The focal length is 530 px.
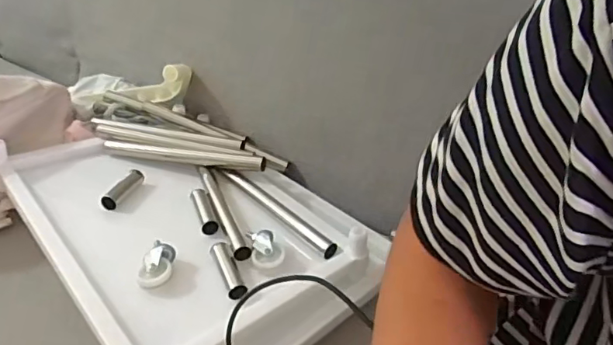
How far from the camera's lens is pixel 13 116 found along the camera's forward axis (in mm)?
746

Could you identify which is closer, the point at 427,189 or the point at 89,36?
the point at 427,189

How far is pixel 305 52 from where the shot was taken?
735mm

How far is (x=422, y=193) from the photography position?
0.344m

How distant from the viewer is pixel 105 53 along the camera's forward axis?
98.0 cm

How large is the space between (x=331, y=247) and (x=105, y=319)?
25.4cm

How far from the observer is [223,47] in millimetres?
791

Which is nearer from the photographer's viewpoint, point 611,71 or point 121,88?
point 611,71

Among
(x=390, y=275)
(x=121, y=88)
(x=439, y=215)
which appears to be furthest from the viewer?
(x=121, y=88)

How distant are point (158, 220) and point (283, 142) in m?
0.224

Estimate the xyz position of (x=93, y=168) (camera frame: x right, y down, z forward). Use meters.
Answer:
(-0.303, -0.006, 0.762)

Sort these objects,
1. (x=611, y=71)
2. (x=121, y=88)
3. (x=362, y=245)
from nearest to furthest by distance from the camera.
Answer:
(x=611, y=71) < (x=362, y=245) < (x=121, y=88)

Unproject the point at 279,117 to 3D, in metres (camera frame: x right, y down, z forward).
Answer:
(-0.040, -0.081, 0.792)

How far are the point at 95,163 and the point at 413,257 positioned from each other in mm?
558

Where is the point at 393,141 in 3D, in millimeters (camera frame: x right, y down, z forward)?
(122, -44, 751)

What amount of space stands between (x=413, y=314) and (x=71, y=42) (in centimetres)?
96.9

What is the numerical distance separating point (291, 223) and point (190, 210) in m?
0.134

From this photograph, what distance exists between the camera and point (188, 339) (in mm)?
511

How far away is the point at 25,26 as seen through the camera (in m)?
1.116

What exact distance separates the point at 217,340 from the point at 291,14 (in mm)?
426

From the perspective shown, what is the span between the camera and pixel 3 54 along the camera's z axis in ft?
3.791

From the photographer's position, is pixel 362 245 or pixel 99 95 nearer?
pixel 362 245

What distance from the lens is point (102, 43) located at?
97.7cm
